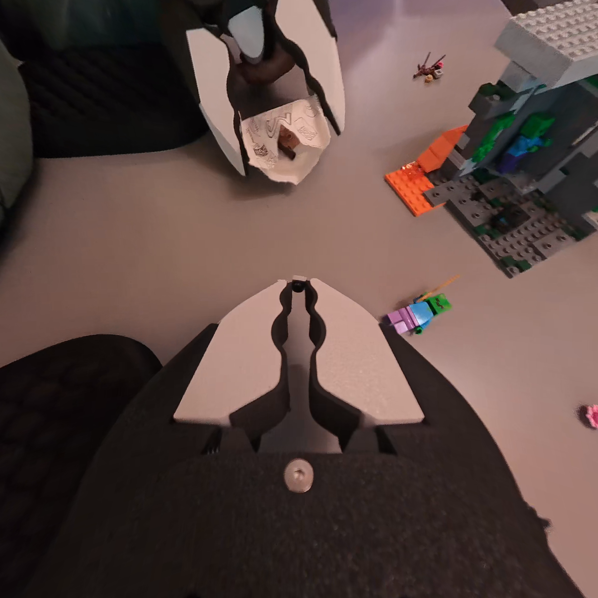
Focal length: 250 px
Q: distance between the smooth grey table near x=194, y=246 and pixel x=17, y=504?
(a) 3.4in
(b) 12.7in
(c) 1.7in
(d) 6.6in

d

camera to the smooth grey table near x=194, y=246 distance pls
(a) 4.2in
(b) 7.7in

b

Which of these is closer to the viewer: pixel x=467, y=448 or pixel x=184, y=287?
(a) pixel x=184, y=287
(b) pixel x=467, y=448

b

